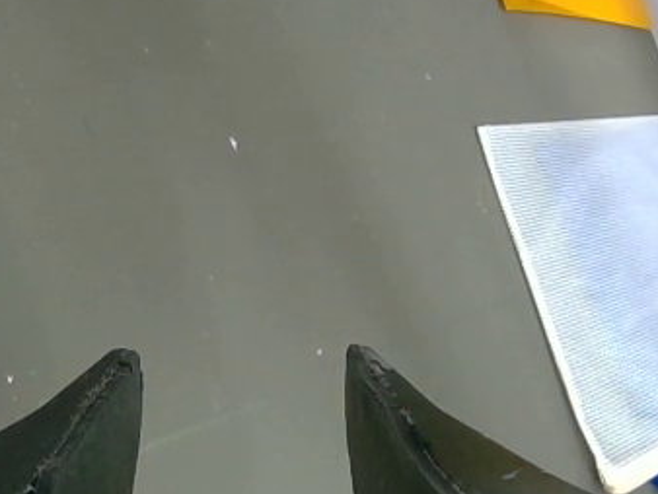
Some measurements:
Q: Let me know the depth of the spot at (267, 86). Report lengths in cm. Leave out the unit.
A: 38.9
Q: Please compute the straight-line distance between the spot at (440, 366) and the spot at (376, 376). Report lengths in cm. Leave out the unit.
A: 29.6
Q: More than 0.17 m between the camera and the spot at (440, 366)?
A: Yes
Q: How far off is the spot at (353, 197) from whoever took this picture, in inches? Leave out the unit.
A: 16.1
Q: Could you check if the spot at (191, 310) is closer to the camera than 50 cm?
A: Yes
